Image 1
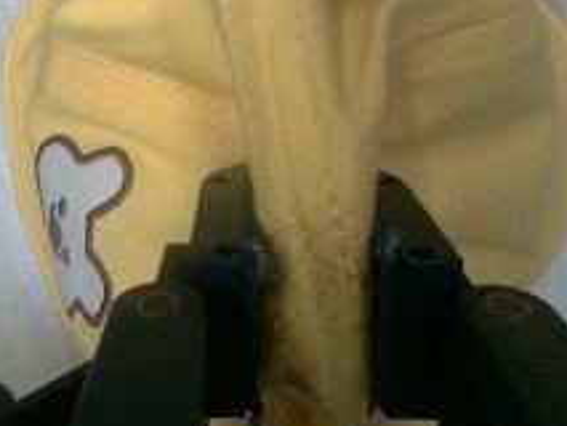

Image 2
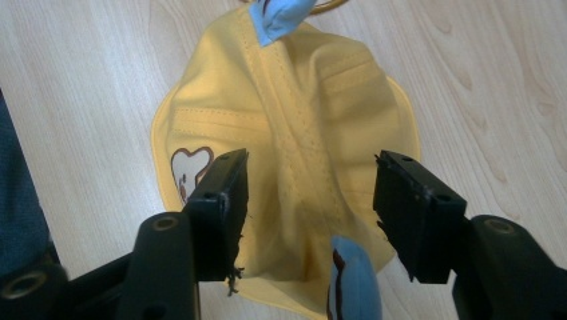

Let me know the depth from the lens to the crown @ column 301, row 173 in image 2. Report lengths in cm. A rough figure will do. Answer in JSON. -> {"result_cm": 9}
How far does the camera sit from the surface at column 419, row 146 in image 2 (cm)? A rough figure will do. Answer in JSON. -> {"result_cm": 24}
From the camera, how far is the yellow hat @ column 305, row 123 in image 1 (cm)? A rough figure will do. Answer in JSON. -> {"result_cm": 8}
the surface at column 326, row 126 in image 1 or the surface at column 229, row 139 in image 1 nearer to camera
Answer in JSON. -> {"result": "surface at column 326, row 126 in image 1"}
